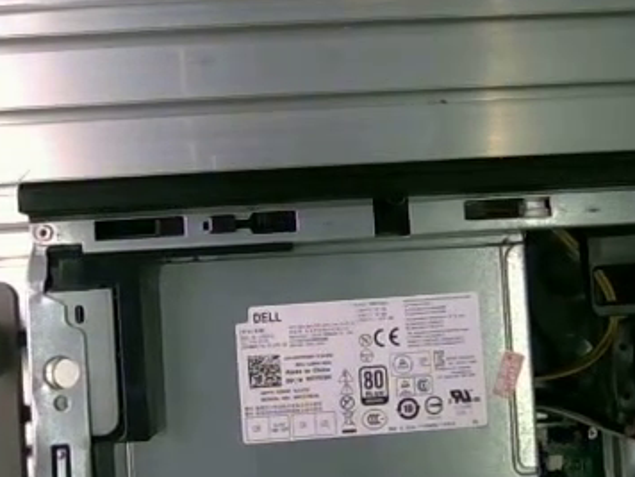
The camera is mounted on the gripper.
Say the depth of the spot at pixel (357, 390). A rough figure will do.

about 22 cm

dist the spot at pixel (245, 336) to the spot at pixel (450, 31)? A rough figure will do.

about 26 cm

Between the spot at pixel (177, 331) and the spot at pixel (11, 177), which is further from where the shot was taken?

the spot at pixel (11, 177)

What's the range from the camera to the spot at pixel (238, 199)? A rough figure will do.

about 21 cm

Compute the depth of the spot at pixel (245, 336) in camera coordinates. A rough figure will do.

about 22 cm

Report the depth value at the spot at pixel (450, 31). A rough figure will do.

about 41 cm

